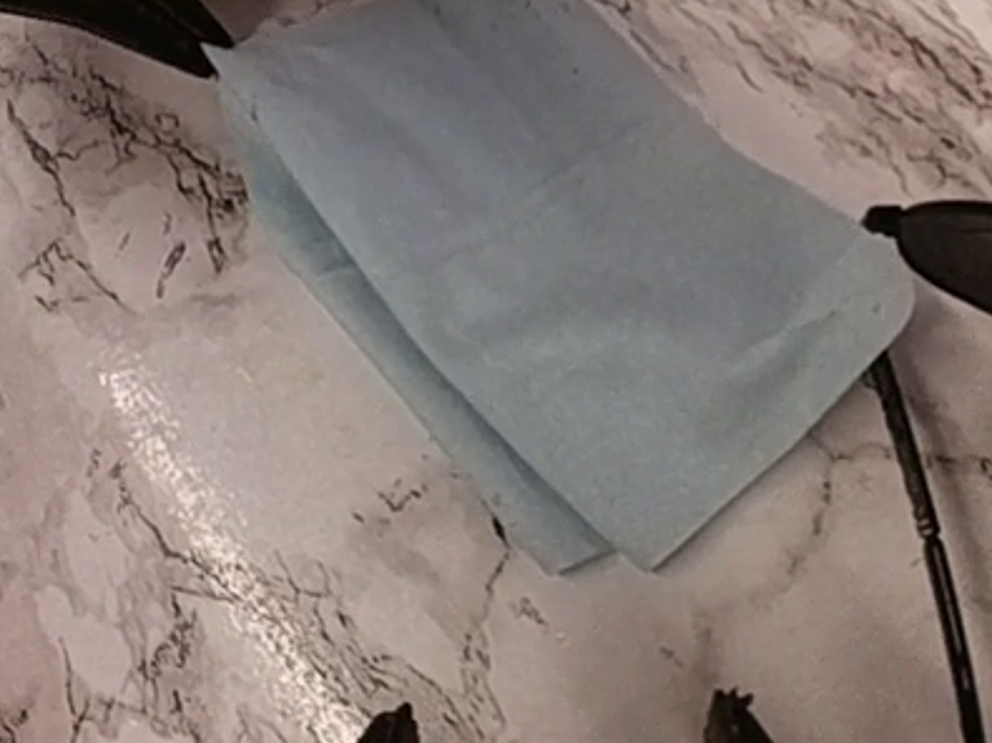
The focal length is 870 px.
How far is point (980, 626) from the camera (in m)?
0.136
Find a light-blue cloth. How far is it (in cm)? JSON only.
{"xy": [611, 312], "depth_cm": 15.3}
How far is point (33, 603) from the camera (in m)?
0.153
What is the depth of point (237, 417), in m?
0.162
